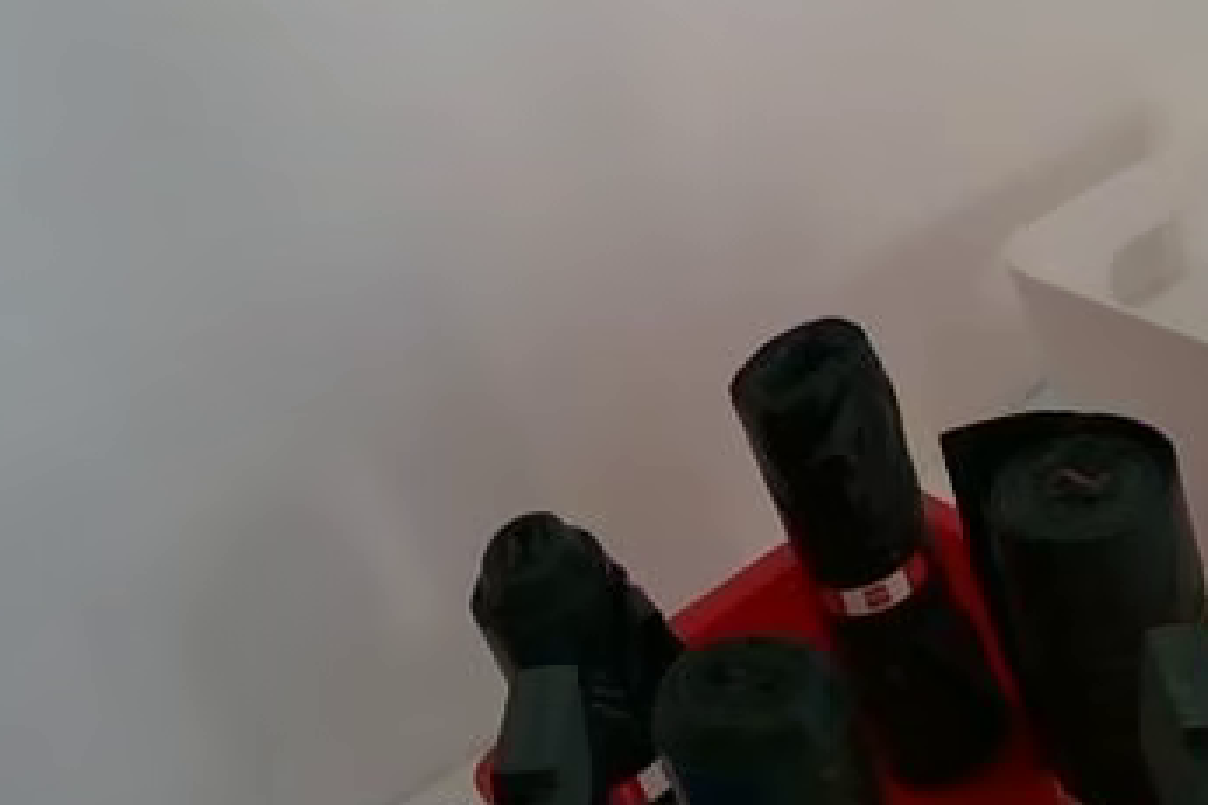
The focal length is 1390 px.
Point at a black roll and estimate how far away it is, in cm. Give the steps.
Pixel: (814, 397)
Edge pixels: (812, 579), (926, 533)
Apparent size = sqrt((926 - 812)^2 + (579 - 533)^2) = 123 px
Physical size: about 3.7 cm
Distance = focal length * physical size / apparent size = 1390 * 3.7 / 123 = 41.8 cm
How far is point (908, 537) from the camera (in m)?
0.416
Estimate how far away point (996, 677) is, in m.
0.454
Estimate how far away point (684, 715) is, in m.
0.279
